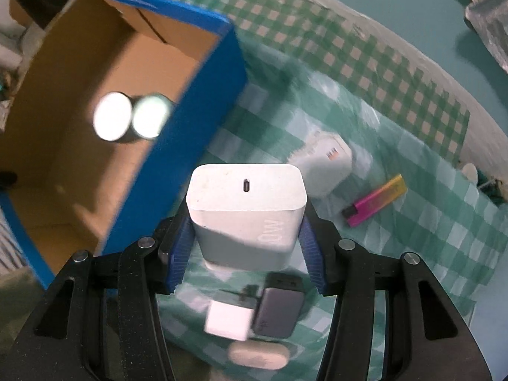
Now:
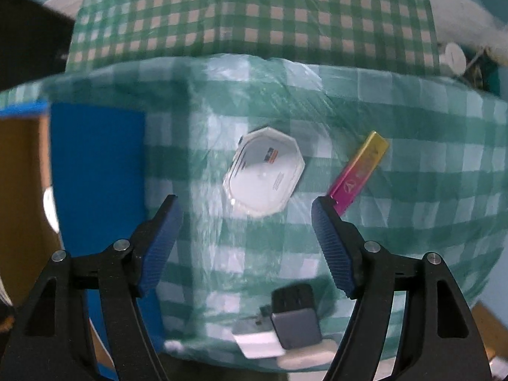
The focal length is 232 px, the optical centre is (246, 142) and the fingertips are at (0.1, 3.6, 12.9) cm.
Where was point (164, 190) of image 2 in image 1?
[230, 144]
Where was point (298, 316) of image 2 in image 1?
[291, 297]
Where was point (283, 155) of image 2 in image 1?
[340, 158]
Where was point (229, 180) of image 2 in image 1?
[296, 157]
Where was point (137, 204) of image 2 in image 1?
[201, 143]
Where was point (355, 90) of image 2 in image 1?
[397, 143]
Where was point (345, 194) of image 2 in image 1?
[365, 210]
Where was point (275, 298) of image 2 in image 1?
[271, 278]
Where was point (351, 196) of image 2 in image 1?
[368, 213]
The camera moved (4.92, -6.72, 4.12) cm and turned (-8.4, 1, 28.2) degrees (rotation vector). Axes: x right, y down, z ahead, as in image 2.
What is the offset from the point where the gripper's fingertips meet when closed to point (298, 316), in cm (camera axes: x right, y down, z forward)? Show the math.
In image 1: (291, 297)
Lens distortion: too large to triangulate
Depth: about 15.3 cm
Right of the camera: about 4.4 cm
Down from the camera: about 14.9 cm
Offset = (right, down, depth) - fingertips = (4.4, 14.9, 15.3) - (0.1, 3.6, 12.9) = (4.3, 11.3, 2.4) cm
If I closed now, would that point be between the fingertips? no
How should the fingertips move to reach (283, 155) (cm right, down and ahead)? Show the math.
In image 1: (340, 158)
Lens distortion: small
With the camera's turn undone = (340, 158) rotated by (8.4, -1, -28.2) degrees = (325, 79)
Parallax in y = 79 - 155 = -76 px
Pixels from centre = 79 - 142 = -63 px
Depth = (focal length * move down - pixels from centre * move ahead) / parallax = (232 * (-6.72) - (-63) * 4.12) / (-76) = (-1559.04 - (-259.56)) / (-76) = -1299.48 / (-76) = 17.1 cm
Right of the camera = (x - centre x) * depth / focal length = (283 - 246) * 17.1 / 232 = 2.7 cm
Down from the camera = (y - centre y) * depth / focal length = (155 - 142) * 17.1 / 232 = 1.0 cm
Offset = (right, down, depth) - fingertips = (2.7, 1.0, 17.1) - (0.1, 3.6, 12.9) = (2.6, -2.6, 4.2) cm
If I closed now, would that point be between the fingertips? no
